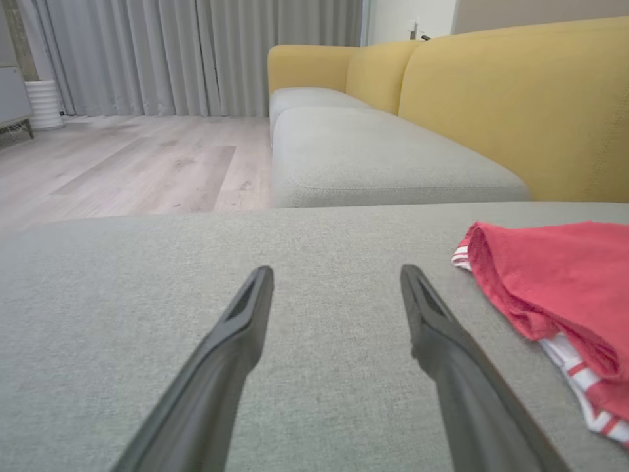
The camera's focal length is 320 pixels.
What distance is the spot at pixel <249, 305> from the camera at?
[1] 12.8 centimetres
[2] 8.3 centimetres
[2] 8.3 centimetres
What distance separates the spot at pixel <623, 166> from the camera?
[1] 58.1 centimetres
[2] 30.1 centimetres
[1] 58.1 centimetres
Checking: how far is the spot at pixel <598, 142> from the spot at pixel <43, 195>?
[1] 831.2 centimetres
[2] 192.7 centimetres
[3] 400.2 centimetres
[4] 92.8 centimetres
[2] 192.7 centimetres
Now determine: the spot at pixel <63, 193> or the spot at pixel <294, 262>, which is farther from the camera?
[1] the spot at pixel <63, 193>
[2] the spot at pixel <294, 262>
[1] the spot at pixel <63, 193>
